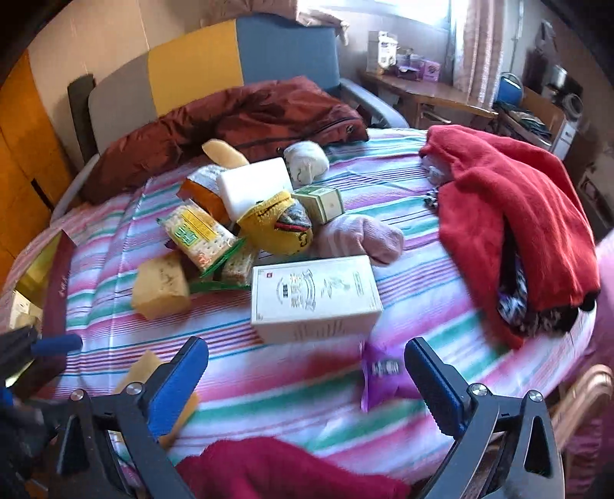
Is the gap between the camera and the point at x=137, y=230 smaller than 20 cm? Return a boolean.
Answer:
False
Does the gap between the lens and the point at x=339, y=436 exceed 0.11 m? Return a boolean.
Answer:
True
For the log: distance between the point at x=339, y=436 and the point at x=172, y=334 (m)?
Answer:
I get 0.18 m.
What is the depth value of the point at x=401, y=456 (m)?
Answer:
It's about 0.13 m away.
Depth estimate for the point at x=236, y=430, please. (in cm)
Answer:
Somewhere near 15 cm.
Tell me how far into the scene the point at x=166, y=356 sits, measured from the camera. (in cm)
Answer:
Estimated at 19 cm.
